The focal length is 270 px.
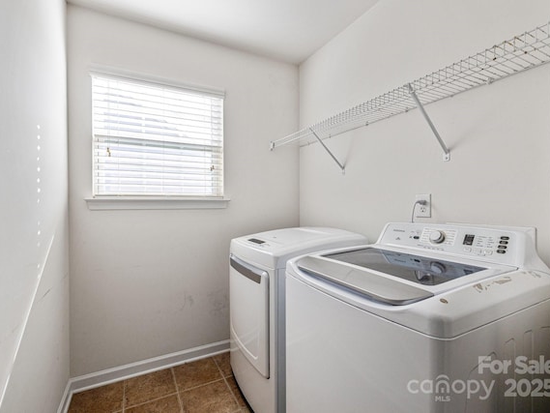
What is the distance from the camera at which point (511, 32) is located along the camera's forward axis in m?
1.11

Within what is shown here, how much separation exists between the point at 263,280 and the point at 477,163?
1.15 metres

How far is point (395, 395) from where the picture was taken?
0.68m

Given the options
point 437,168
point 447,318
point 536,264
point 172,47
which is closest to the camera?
point 447,318

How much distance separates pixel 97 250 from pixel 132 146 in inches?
30.3

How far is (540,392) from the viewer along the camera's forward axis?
2.69 ft

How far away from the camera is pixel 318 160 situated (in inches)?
90.1

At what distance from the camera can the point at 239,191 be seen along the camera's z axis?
2.24 meters

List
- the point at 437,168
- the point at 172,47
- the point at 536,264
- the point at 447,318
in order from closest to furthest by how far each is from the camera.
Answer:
the point at 447,318, the point at 536,264, the point at 437,168, the point at 172,47

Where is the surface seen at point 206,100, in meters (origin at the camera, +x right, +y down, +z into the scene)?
(-0.56, -0.86, 2.13)

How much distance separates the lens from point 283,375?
4.43ft

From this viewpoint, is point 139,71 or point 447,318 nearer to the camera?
point 447,318

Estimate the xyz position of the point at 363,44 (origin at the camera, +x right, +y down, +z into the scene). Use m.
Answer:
(0.61, -1.11, 1.83)

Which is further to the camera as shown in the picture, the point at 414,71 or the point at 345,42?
the point at 345,42

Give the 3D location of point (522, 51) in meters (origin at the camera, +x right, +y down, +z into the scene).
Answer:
(0.96, -0.60, 1.05)

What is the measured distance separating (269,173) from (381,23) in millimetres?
1323

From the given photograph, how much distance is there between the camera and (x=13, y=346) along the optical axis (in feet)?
2.88

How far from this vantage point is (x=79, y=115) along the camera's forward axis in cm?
172

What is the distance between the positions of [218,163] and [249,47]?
39.6 inches

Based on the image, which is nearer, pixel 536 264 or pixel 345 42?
pixel 536 264

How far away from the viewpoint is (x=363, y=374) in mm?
774

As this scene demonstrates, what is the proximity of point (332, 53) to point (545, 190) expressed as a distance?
167cm

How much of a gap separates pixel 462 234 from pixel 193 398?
1.78 meters
